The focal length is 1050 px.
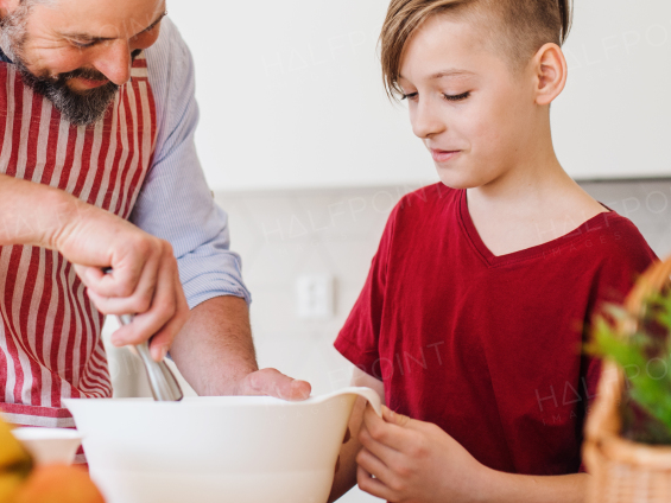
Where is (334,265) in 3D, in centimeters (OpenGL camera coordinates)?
(-1, -3, -281)

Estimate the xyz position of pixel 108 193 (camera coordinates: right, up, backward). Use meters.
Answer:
(-0.29, 0.07, -1.33)

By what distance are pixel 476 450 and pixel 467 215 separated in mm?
295

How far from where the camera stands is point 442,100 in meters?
1.26

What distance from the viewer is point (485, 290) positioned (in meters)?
1.26

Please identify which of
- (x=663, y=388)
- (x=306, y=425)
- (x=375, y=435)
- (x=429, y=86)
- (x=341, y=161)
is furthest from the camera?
(x=341, y=161)

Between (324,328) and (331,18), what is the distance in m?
0.83

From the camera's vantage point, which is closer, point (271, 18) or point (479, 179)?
point (479, 179)

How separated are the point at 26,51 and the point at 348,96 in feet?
4.54

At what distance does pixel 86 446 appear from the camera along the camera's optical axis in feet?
2.45

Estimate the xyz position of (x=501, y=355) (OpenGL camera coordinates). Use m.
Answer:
(0.19, -0.12, -1.23)

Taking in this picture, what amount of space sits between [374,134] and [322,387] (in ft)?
2.32

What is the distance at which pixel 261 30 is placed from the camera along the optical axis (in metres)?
2.51

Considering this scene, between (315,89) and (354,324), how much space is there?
1.18 meters

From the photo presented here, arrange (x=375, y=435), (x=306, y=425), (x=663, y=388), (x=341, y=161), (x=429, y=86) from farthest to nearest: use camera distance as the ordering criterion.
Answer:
(x=341, y=161) → (x=429, y=86) → (x=375, y=435) → (x=306, y=425) → (x=663, y=388)

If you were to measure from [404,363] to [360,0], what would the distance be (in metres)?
1.37

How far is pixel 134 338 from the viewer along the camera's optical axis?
0.89 m

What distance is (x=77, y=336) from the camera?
4.42 feet

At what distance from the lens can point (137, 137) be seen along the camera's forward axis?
1.34 metres

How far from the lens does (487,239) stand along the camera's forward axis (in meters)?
1.32

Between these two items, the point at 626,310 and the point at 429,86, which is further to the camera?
the point at 429,86

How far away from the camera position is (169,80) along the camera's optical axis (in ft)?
4.56

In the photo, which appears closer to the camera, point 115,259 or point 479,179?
point 115,259
